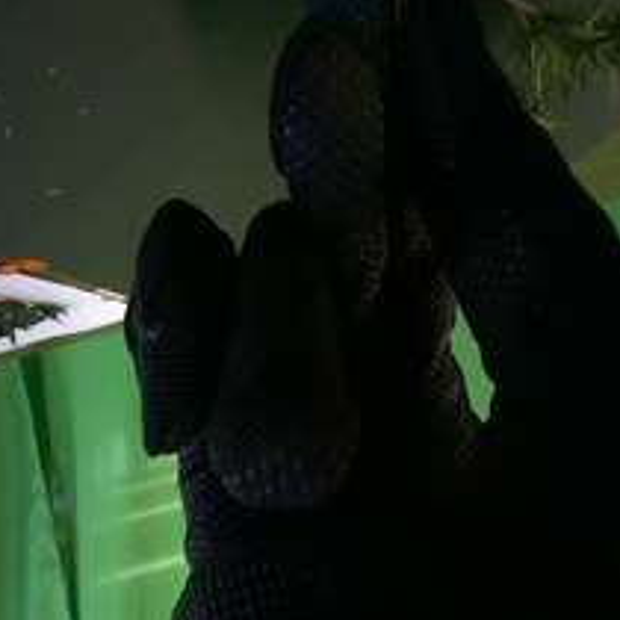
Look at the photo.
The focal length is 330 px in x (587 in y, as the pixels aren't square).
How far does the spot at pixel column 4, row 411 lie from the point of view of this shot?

It's 32 in away.

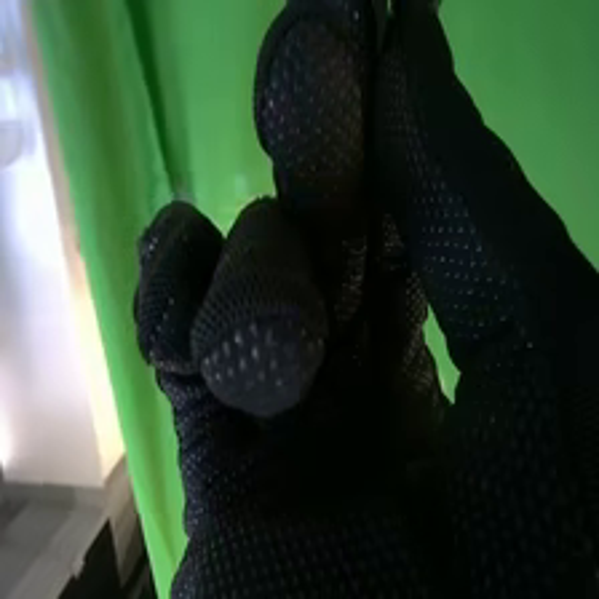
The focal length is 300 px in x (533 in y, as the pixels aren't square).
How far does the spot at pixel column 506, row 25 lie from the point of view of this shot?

It's 24 in away.

